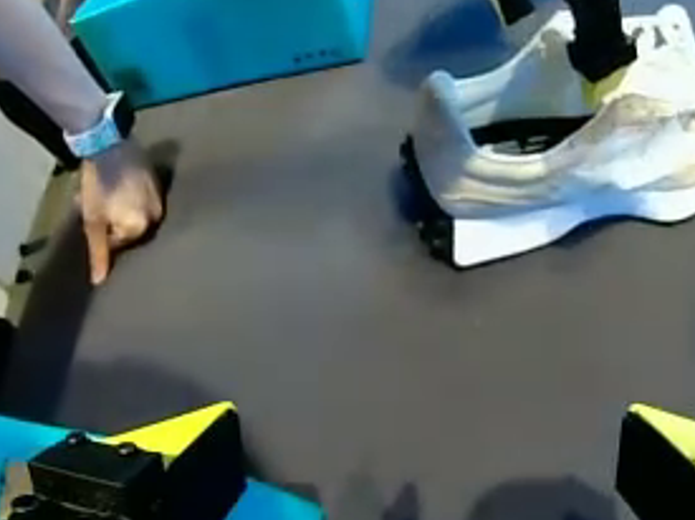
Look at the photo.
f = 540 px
From the camera's viewpoint, the closer of pixel (135, 71) and pixel (483, 140) is pixel (483, 140).
From the viewpoint of this photo, pixel (592, 400) is 280 mm away.
The distance from the camera to pixel (542, 205) is 307 mm.
Pixel (653, 213) lies at roughly 316 mm from the camera.
Comparing how far pixel (645, 342) and pixel (390, 258) are from the camera, the nearer is pixel (645, 342).
As the crow flies, pixel (653, 213) to pixel (645, 342) is 92 mm.
distance from pixel (390, 258) to pixel (592, 400) is roughly 168 mm
